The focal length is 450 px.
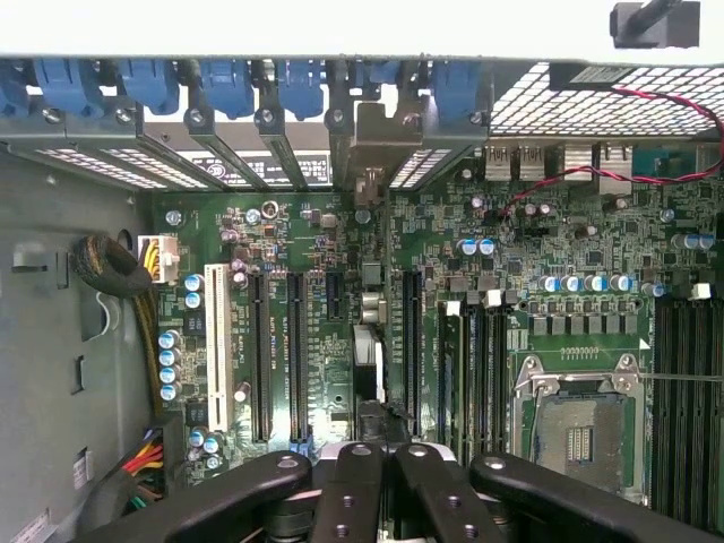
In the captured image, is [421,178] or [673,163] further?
[673,163]

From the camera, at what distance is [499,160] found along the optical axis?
225 mm

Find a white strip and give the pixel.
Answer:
(378, 339)

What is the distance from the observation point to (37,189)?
155 millimetres

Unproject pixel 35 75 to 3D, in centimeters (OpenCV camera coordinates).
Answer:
(-8.6, -5.4, 11.7)

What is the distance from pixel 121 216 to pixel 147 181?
0.028m

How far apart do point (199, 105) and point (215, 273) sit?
115 mm

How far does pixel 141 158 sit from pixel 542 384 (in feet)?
0.735

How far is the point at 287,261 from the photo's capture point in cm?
23.9

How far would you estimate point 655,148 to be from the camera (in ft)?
0.748

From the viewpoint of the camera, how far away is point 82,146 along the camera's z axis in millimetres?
137

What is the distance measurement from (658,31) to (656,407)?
22.9 centimetres

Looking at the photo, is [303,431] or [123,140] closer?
[123,140]

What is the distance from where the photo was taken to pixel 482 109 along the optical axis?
13.0cm

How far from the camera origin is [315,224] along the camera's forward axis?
0.239m

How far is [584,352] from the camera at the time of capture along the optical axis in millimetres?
248

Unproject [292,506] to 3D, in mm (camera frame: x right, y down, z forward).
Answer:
(-14, 48, 93)

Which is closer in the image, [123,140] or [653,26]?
[653,26]
